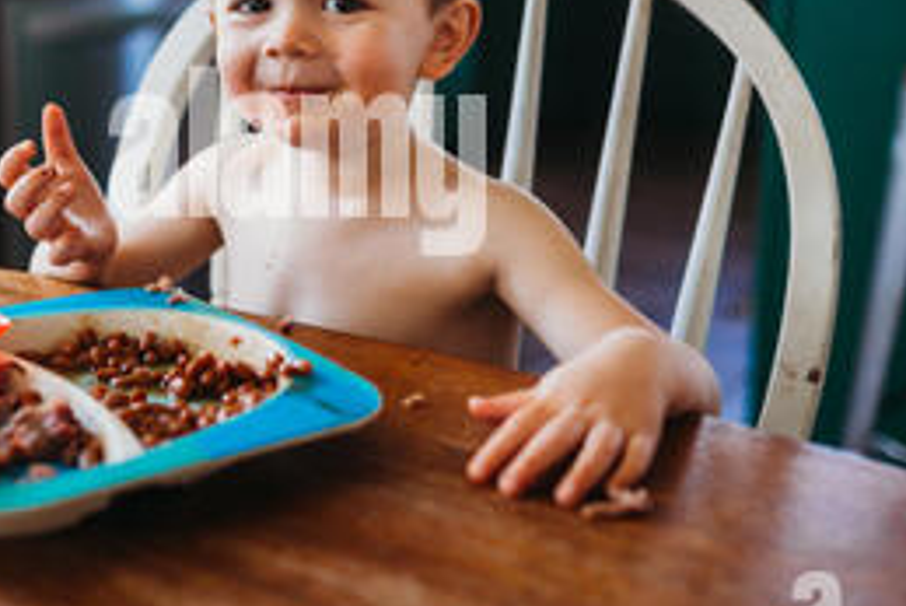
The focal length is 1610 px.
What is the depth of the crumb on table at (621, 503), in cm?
70.8
